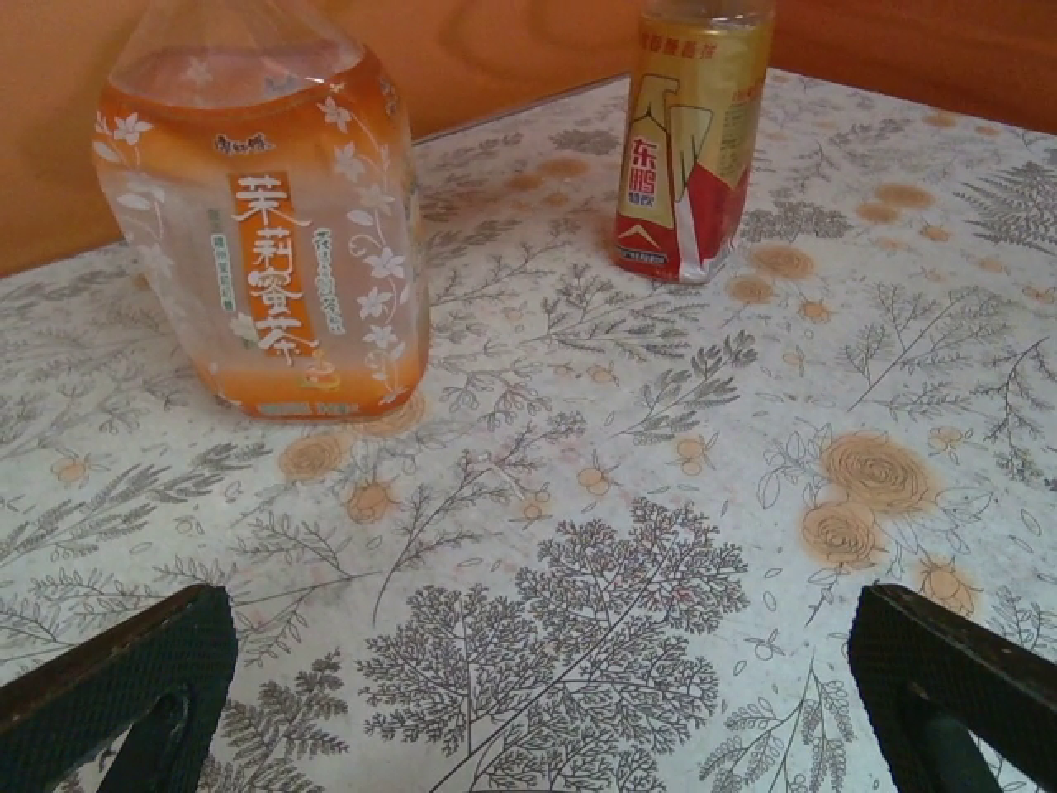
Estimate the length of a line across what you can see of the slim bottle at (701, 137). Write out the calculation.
Physical size ~ 6.6 cm
Edges: (627, 126), (754, 146)
Size in the image = sqrt((754 - 627)**2 + (146 - 126)**2) = 129 px
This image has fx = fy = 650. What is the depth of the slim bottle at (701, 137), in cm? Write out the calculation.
Depth = focal length * physical size / size in the image = 650 * 6.6 / 129 = 33.3 cm
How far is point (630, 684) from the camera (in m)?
0.208
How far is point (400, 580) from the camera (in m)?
0.237
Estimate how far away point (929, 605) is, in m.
0.081
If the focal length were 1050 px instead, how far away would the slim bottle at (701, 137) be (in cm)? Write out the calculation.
Depth = focal length * physical size / size in the image = 1050 * 6.6 / 129 = 53.7 cm
